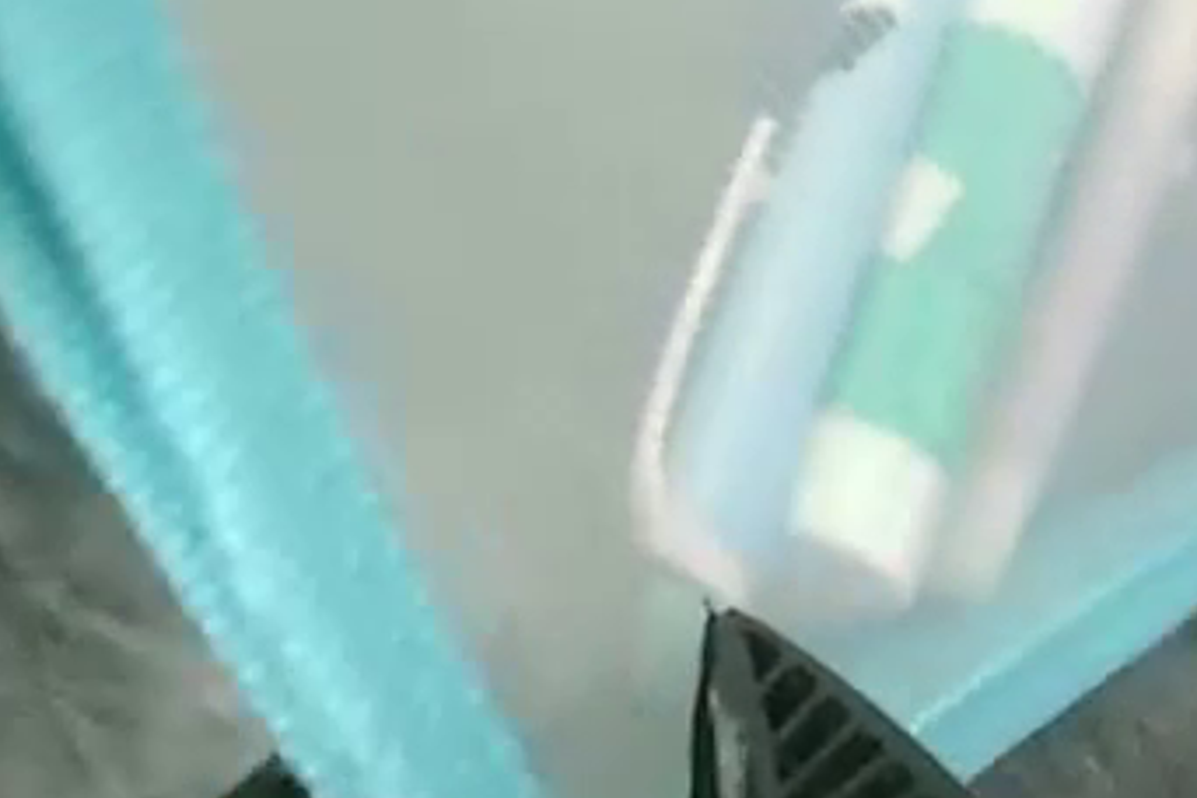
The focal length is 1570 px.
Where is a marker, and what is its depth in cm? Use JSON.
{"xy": [1023, 61], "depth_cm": 19.9}
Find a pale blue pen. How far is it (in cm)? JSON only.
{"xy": [792, 281], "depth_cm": 19.2}
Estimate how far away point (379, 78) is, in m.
0.182
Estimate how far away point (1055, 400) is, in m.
0.201
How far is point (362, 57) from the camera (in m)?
0.182
